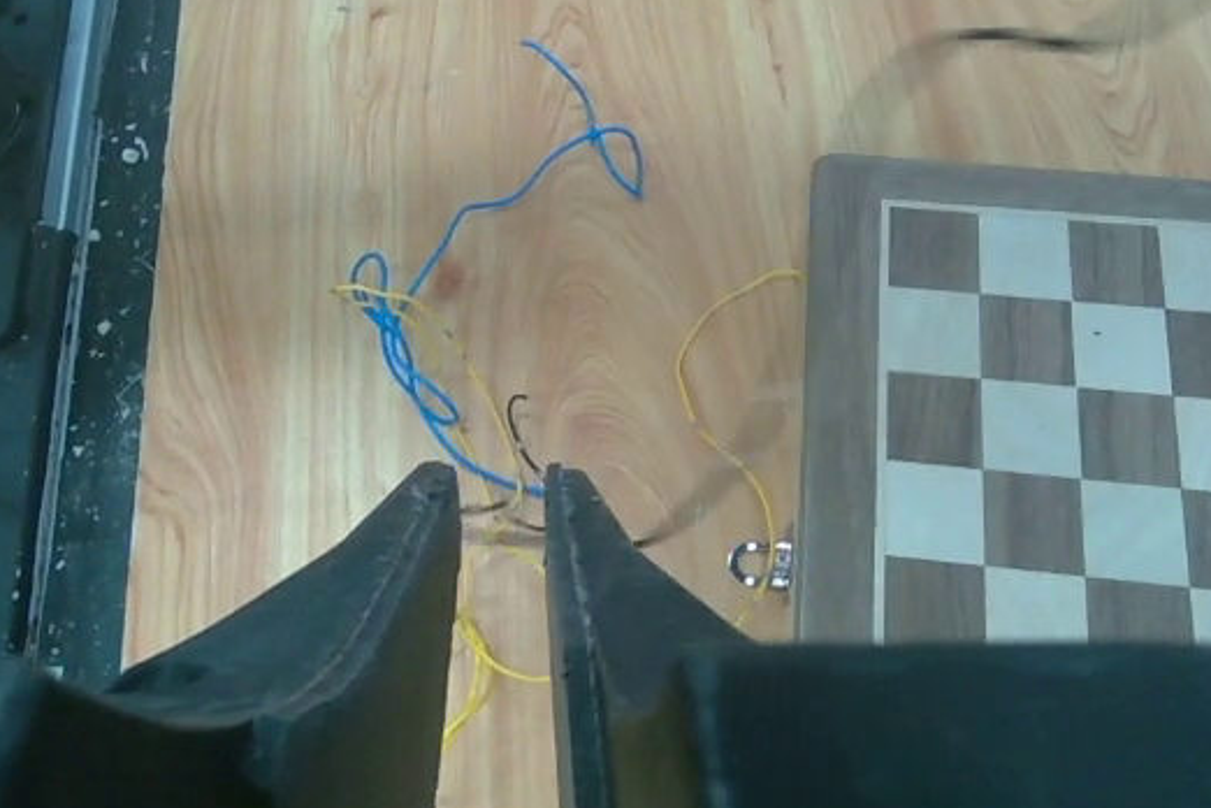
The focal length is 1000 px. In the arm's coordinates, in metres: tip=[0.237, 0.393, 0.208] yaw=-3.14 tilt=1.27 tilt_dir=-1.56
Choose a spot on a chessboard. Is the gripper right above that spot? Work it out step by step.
Chessboard: at (1168, 419)
Spot straight below the gripper: (541, 654)
Gap right in the picture ~ 0.200 m
Gap up in the picture ~ 0.068 m
Picture right, in the arm's axes = (cos(yaw), sin(yaw)) = (cos(-3.14), sin(-3.14)) = (-1.000, -0.002)
Picture up, in the arm's axes = (-sin(yaw), cos(yaw)) = (0.002, -1.000)
Move = gap right * picture right + gap up * picture up = 0.200 * (-1.000, -0.002) + 0.068 * (0.002, -1.000) = (-0.200, -0.068) m
New position = tip + move = (0.237, 0.393) + (-0.200, -0.068) = (0.037, 0.325) m
Distance to move = sqrt((-0.200)**2 + (-0.068)**2) = 0.211 m
Lined up (within 0.02 m)? 0.211 >= 0.02, so no
